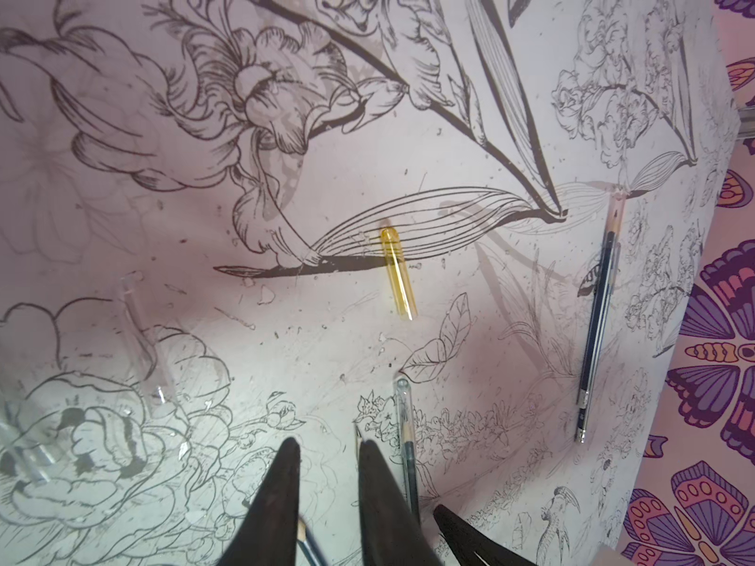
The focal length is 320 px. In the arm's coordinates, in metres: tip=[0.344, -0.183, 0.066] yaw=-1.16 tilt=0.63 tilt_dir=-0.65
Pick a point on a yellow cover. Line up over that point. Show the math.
Yellow cover: pixel (398, 271)
Spot straight below the gripper: (265, 379)
Offset right in the picture ~ 0.075 m
Offset up in the picture ~ 0.038 m
Picture right, in the arm's axes = (cos(yaw), sin(yaw)) = (cos(-1.16), sin(-1.16)) = (0.399, -0.917)
Picture up, in the arm's axes = (-sin(yaw), cos(yaw)) = (0.917, 0.399)
Move = offset right * picture right + offset up * picture up = 0.075 * (0.399, -0.917) + 0.038 * (0.917, 0.399) = (0.065, -0.054) m
Target = tip + move = (0.344, -0.183) + (0.065, -0.054) = (0.409, -0.237) m
Distance to move = sqrt(0.065**2 + (-0.054)**2) = 0.085 m
Lined up before moving (within 0.02 m)? 0.085 >= 0.02, so no
